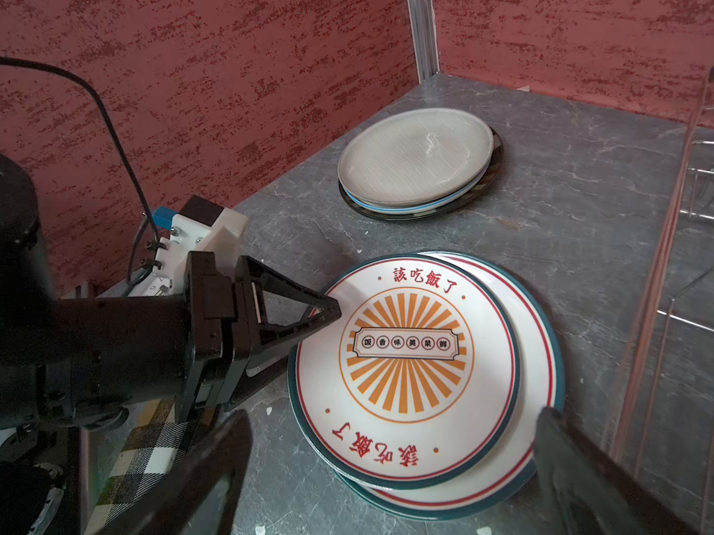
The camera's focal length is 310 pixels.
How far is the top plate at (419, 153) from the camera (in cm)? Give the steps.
True span ~ 20.2 cm
Opposite edges: (338, 172), (492, 141)
Span in pixels = sqrt((492 - 338)**2 + (172 - 141)**2) = 157 px
Distance = focal length * true span / span in pixels = 310 * 20.2 / 157 = 39.9 cm
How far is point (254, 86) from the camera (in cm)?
50.3
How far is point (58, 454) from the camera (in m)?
0.29
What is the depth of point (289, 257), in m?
0.40
